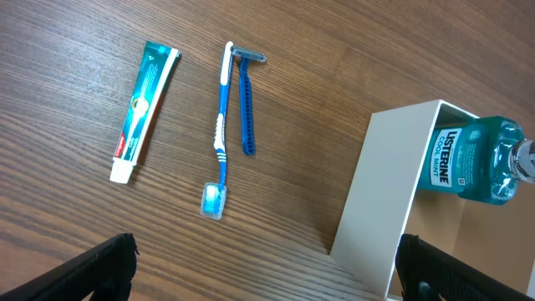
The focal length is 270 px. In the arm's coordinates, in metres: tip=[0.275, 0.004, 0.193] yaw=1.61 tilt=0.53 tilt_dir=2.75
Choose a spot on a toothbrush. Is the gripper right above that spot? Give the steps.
Toothbrush: pixel (214, 195)
Where the gripper would land: (222, 187)
Gap right in the image ~ -0.008 m
Gap up in the image ~ -0.008 m
Image right, in the arm's axes = (cos(yaw), sin(yaw)) = (cos(1.61), sin(1.61)) = (-0.039, 0.999)
Image up, in the arm's axes = (-sin(yaw), cos(yaw)) = (-0.999, -0.039)
Move = gap right * image right + gap up * image up = -0.008 * (-0.039, 0.999) + (-0.008) * (-0.999, -0.039) = (0.008, -0.008) m
Target = tip + move = (0.275, 0.004) + (0.008, -0.008) = (0.283, -0.004) m
Length of the move = sqrt(0.008**2 + (-0.008)**2) = 0.011 m
Lined up (within 0.02 m)? 0.011 < 0.02, so yes
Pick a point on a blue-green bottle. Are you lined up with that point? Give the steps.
Blue-green bottle: pixel (480, 155)
Where the gripper would land: (222, 187)
Gap right in the image ~ 0.203 m
Gap up in the image ~ 0.034 m
Image right, in the arm's axes = (cos(yaw), sin(yaw)) = (cos(1.61), sin(1.61)) = (-0.039, 0.999)
Image up, in the arm's axes = (-sin(yaw), cos(yaw)) = (-0.999, -0.039)
Move = gap right * image right + gap up * image up = 0.203 * (-0.039, 0.999) + 0.034 * (-0.999, -0.039) = (-0.042, 0.201) m
Target = tip + move = (0.275, 0.004) + (-0.042, 0.201) = (0.233, 0.205) m
Length of the move = sqrt((-0.042)**2 + 0.201**2) = 0.205 m
Lined up (within 0.02 m)? 0.205 >= 0.02, so no
